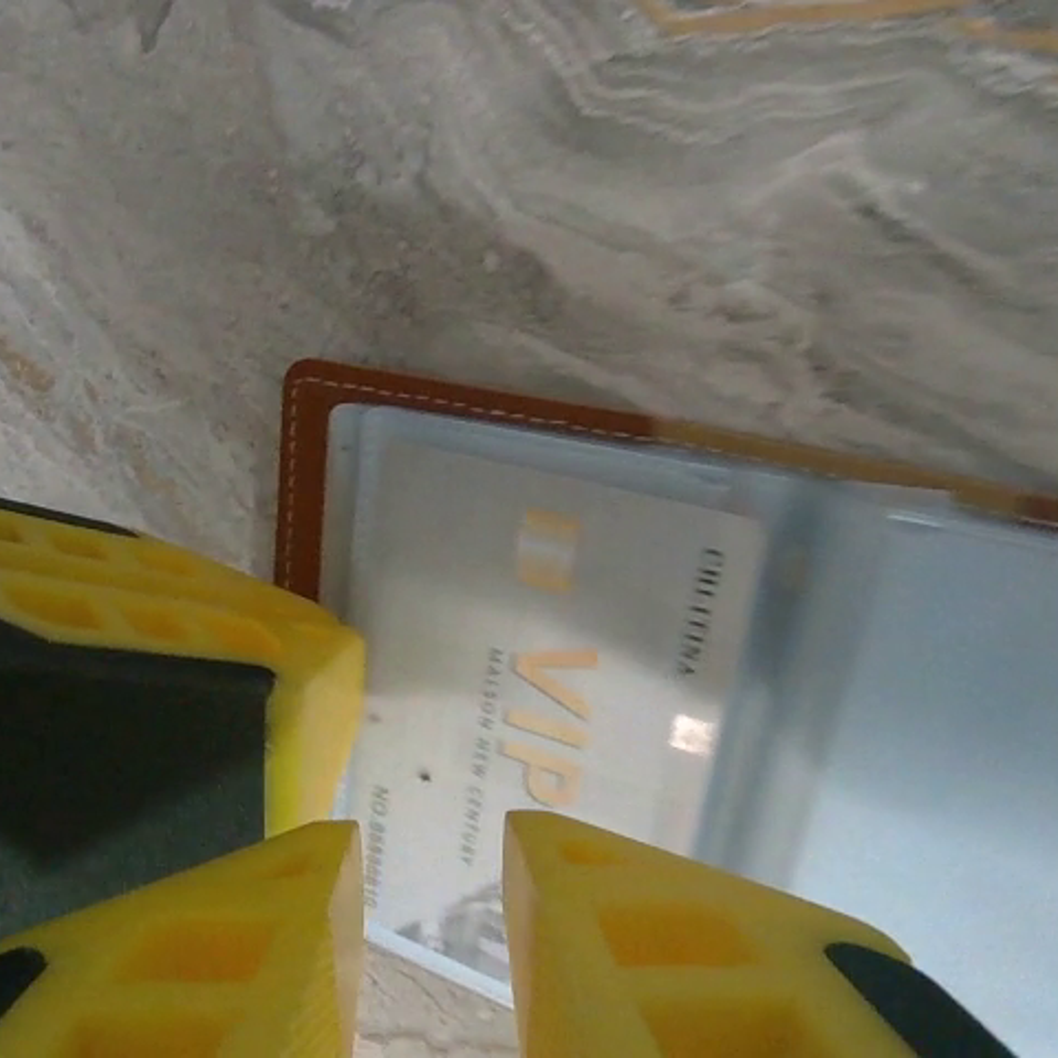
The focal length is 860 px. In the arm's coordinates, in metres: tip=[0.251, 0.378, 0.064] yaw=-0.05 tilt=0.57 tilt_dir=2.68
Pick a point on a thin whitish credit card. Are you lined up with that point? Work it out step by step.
Thin whitish credit card: at (549, 618)
Where the gripper would land: (565, 721)
Offset right in the picture ≈ -0.004 m
Offset up in the picture ≈ 0.015 m
Picture right, in the arm's axes = (cos(yaw), sin(yaw)) = (cos(-0.05), sin(-0.05)) = (0.999, -0.050)
Picture up, in the arm's axes = (-sin(yaw), cos(yaw)) = (0.050, 0.999)
Move = offset right × picture right + offset up × picture up = -0.004 × (0.999, -0.050) + 0.015 × (0.050, 0.999) = (-0.003, 0.015) m
Target = tip + move = (0.251, 0.378) + (-0.003, 0.015) = (0.248, 0.393) m
Distance to move = √((-0.003)² + 0.015²) = 0.015 m
Lined up (within 0.02 m)? 0.015 < 0.02, so yes
